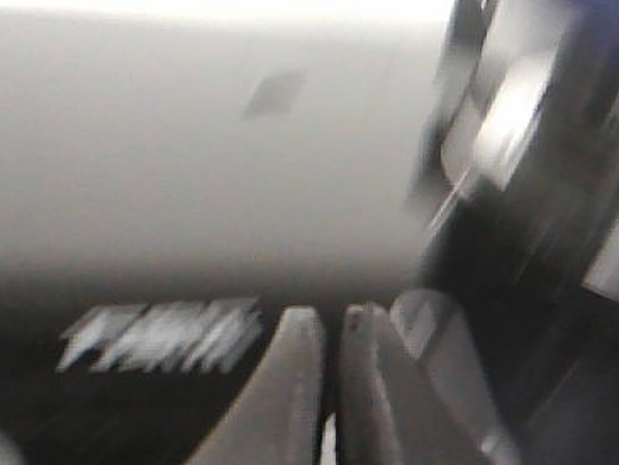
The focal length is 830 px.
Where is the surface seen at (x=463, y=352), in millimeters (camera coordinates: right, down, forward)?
(44, 34, 244)

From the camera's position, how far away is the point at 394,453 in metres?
0.081

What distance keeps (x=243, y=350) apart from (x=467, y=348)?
0.064 m

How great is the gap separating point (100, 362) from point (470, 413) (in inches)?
3.88

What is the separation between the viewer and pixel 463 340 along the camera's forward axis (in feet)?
0.819

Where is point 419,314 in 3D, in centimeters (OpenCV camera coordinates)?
(3.4, 2.5, 25.8)

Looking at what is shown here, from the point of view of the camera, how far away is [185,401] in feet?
0.731

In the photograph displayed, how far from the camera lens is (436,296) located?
26.6 centimetres

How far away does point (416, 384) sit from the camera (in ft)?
0.308

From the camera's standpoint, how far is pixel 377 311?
113 mm

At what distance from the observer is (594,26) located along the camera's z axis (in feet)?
0.947

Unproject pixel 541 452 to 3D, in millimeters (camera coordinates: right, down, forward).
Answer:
(59, 55, 220)

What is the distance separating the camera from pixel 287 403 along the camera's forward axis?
8.9 centimetres

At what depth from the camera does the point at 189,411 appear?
0.220m
